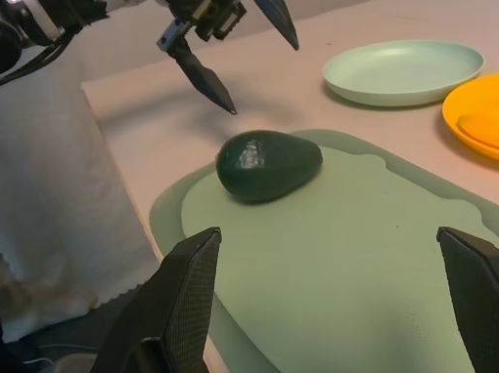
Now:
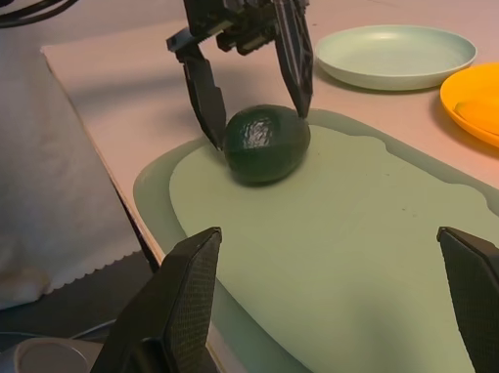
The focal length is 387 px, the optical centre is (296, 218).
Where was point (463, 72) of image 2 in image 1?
[466, 85]
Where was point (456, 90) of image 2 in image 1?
[458, 104]
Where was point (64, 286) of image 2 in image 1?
[110, 301]
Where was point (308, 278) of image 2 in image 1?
[299, 295]
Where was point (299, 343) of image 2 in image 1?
[285, 357]
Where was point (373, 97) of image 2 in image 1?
[379, 114]
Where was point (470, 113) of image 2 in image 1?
[471, 127]
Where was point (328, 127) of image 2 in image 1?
[331, 146]
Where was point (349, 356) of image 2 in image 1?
[330, 370]
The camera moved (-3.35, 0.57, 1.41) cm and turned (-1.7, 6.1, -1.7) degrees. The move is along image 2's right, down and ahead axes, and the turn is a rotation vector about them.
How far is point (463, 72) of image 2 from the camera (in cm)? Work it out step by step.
Match in image 1: (466, 85)
Lens distortion: small
Without the rotation = (466, 85) rotated by (1.7, -6.1, 1.7) degrees = (424, 82)
Disparity in x = 424 − 463 = -39 px
Pixels from centre = 424 − 296 = 128 px
Depth = (focal length × move right − pixels from centre × move ahead) ÷ disparity = (387 × (-3.35) − 128 × 1.41) ÷ (-39) = (-1296.45 − 180.48) ÷ (-39) = -1476.93 ÷ (-39) = 37.9 cm
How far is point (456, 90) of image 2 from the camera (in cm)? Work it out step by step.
Match in image 1: (458, 104)
Lens distortion: small
Without the rotation = (458, 104) rotated by (1.7, -6.1, 1.7) degrees = (416, 100)
Disparity in x = 416 − 456 = -40 px
Pixels from centre = 416 − 296 = 120 px
Depth = (focal length × move right − pixels from centre × move ahead) ÷ disparity = (387 × (-3.35) − 120 × 1.41) ÷ (-40) = (-1296.45 − 169.2) ÷ (-40) = -1465.65 ÷ (-40) = 36.6 cm
